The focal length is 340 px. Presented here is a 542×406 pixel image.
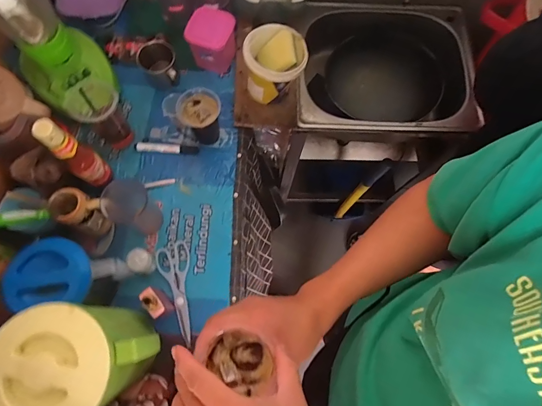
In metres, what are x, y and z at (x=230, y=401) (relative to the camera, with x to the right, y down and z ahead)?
(-0.031, 0.151, 0.255)

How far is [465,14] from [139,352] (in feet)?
3.735

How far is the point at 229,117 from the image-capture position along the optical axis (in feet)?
2.636

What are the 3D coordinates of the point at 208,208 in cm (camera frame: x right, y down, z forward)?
(-13.6, 1.2, 73.5)

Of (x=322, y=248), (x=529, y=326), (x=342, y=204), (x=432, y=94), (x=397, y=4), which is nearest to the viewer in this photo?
(x=529, y=326)

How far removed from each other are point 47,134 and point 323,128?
0.579 metres

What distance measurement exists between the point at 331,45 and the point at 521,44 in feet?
2.184

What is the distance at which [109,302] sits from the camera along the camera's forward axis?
2.182 ft

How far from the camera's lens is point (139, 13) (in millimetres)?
911

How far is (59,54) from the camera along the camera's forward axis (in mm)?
678

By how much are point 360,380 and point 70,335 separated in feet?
1.155

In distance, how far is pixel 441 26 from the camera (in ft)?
3.095

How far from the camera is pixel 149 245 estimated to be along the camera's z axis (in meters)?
0.709

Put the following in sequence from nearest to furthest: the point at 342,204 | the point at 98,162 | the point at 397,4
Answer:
the point at 98,162 < the point at 397,4 < the point at 342,204

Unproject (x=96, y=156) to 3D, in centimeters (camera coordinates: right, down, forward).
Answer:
(-35.5, -9.4, 67.8)

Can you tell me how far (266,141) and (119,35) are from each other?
0.567 m

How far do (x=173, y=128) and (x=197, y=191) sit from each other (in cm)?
17.4

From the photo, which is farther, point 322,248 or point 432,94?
point 322,248

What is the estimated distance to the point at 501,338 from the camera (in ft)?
0.727

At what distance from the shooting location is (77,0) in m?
0.851

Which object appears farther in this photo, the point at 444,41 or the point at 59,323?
the point at 444,41

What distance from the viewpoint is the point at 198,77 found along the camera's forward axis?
83.4 cm

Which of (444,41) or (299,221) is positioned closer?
(444,41)
